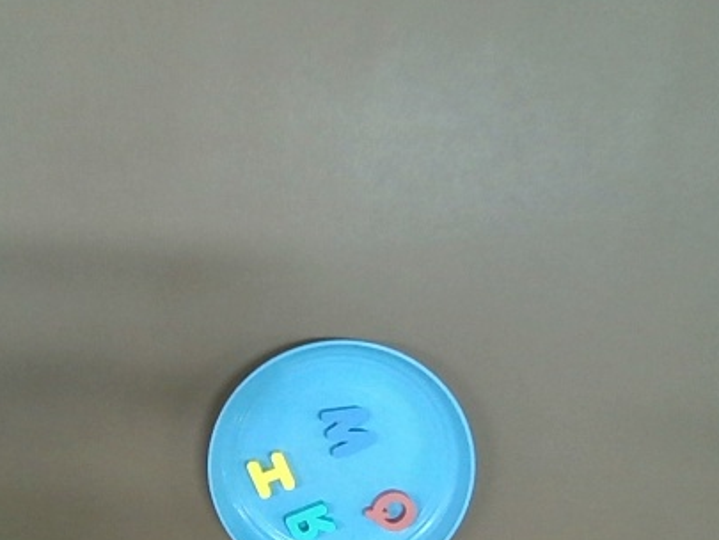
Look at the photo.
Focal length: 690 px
1. The blue plate seen at <426, 425>: more than 0.23 m from the lens or not? Reply YES or NO.
YES.
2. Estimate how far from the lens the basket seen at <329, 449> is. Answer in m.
I can't see the basket here.
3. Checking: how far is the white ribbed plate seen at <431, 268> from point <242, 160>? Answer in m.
I can't find the white ribbed plate in this picture.
4. I'd like to know the distance between point <208, 352> and point <132, 397>. Answer in m.
Around 0.069 m, point to point.
